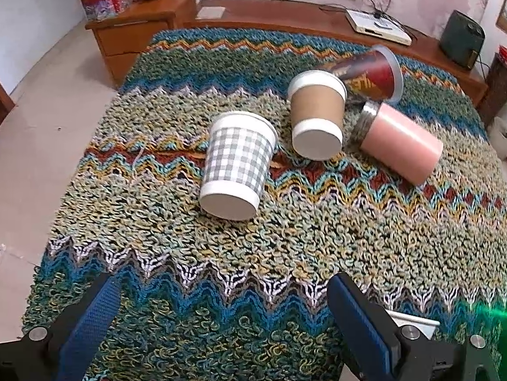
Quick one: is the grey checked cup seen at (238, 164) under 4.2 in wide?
Yes.
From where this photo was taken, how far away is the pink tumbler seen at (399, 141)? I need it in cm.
About 24.0 cm.
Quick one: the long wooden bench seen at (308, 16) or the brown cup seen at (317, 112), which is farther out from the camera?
The long wooden bench, it's more distant.
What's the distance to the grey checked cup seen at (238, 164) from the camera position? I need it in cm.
Its depth is about 22.7 cm.
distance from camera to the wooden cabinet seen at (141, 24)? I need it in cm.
Around 102.6 cm.
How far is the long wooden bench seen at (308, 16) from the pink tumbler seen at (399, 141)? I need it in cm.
About 126.2 cm.
